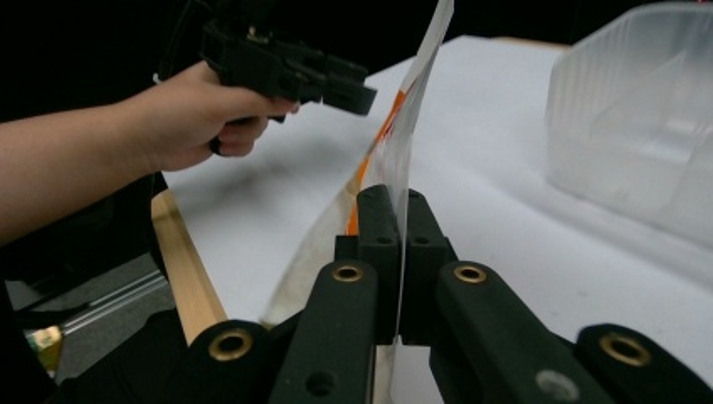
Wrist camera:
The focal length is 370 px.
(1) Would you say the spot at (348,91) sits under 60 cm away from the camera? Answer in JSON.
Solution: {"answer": true}
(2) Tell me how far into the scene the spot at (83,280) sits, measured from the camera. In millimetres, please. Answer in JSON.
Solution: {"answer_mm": 1680}
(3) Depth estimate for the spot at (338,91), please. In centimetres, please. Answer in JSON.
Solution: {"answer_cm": 28.3}
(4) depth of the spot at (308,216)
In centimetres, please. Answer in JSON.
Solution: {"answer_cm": 31.2}
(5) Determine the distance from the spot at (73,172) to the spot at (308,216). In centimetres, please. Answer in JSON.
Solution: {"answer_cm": 18.5}
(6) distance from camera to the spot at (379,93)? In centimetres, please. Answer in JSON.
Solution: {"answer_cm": 48.8}
